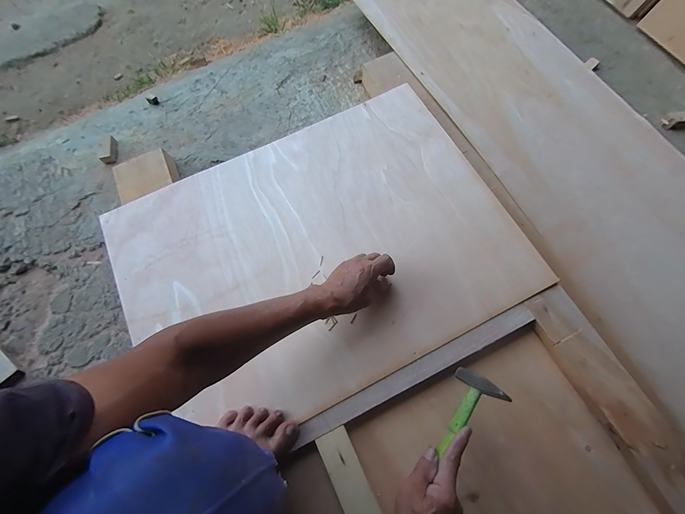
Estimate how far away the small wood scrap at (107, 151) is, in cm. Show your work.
Endpoints: (109, 135), (109, 164)
True span ≈ 7.6 cm
Apparent span = 164 − 135 = 29 px
Focal length ≈ 310 px
Distance = focal length × true span / apparent span = 310 × 7.6 / 29 = 81.2 cm
